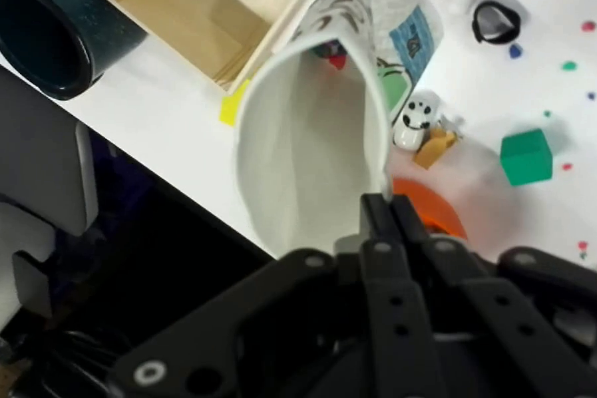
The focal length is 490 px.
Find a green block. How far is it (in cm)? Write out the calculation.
Location: (526, 152)
Edge pixels: (520, 133), (532, 182)
Apparent size = sqrt((532 - 520)^2 + (182 - 133)^2) = 50 px
Actual size ≈ 3.9 cm
Depth = focal length * actual size / apparent size = 490 * 3.9 / 50 = 38.2 cm
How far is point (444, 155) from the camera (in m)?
0.425
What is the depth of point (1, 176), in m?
1.201
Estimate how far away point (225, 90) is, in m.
0.388
